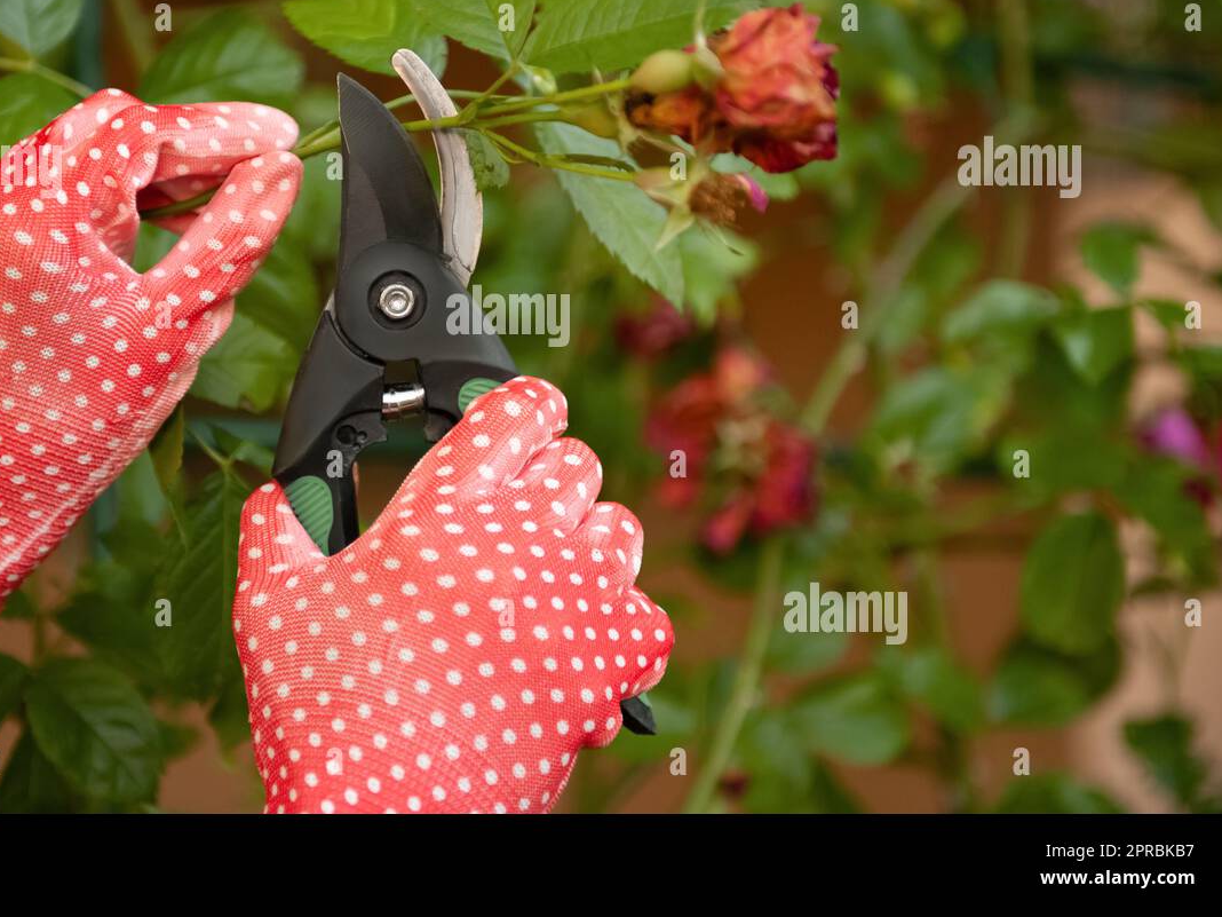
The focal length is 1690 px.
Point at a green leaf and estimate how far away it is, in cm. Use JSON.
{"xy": [627, 18], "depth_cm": 46.2}
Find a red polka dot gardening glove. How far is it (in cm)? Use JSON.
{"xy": [63, 336], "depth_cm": 47.1}
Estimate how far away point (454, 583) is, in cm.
46.3
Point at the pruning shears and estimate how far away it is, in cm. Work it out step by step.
Pixel: (394, 316)
Edge pixels: (340, 548), (405, 48)
Size in pixels = sqrt((405 - 340)^2 + (548 - 48)^2) = 504 px
True size ≈ 14.1 cm
Depth = focal length * true size / size in pixels = 1690 * 14.1 / 504 = 47.3 cm
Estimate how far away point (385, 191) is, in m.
0.471
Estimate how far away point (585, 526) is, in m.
0.499
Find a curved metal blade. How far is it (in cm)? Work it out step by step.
Pixel: (452, 167)
Edge pixels: (413, 52), (467, 284)
Size in pixels = sqrt((467 - 413)^2 + (284 - 52)^2) = 238 px
True size ≈ 6.8 cm
Depth = focal length * true size / size in pixels = 1690 * 6.8 / 238 = 48.3 cm
